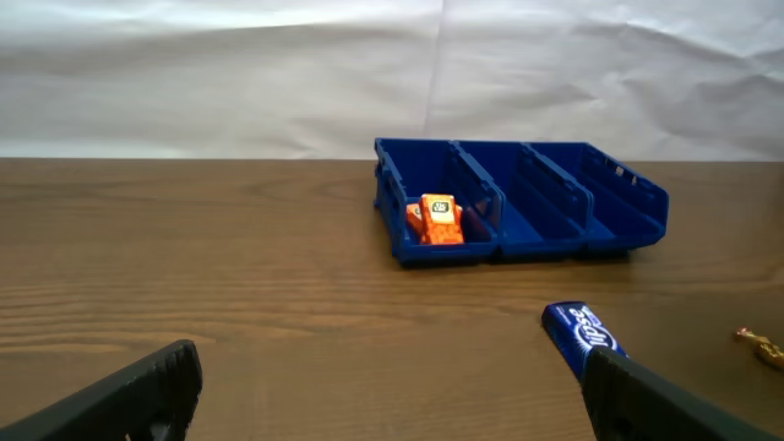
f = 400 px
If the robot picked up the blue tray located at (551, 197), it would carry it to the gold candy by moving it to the right in the frame.
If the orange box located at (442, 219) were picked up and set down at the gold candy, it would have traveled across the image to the right.
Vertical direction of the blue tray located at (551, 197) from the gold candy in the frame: up
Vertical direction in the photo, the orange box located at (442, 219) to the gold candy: down.
